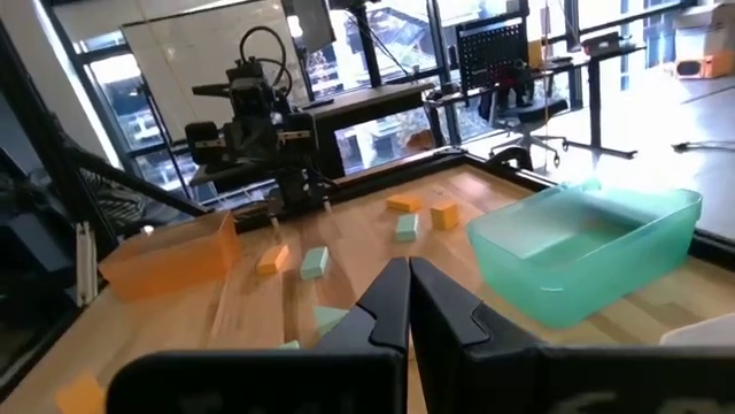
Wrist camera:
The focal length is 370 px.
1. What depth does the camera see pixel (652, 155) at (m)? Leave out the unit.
2.72
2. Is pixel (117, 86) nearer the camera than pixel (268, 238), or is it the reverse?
pixel (268, 238)
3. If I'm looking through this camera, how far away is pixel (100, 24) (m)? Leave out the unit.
2.62
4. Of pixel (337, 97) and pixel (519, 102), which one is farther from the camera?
pixel (519, 102)
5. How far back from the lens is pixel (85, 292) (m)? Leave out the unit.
0.61
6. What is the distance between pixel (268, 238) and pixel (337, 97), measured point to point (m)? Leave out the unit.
0.95
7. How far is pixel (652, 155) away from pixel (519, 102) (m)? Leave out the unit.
1.11
